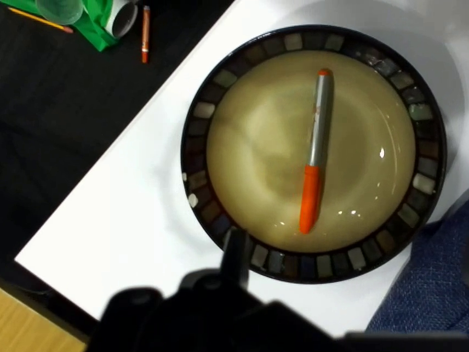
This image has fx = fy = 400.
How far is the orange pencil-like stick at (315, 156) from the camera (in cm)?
33.7
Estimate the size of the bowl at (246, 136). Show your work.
Real span ≈ 19.5 cm
Edge pixels: (181, 154), (446, 154)
Span in the image = 446 − 181 = 265 px
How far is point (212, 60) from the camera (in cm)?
32.9
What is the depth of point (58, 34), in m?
0.941
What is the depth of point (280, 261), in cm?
33.5
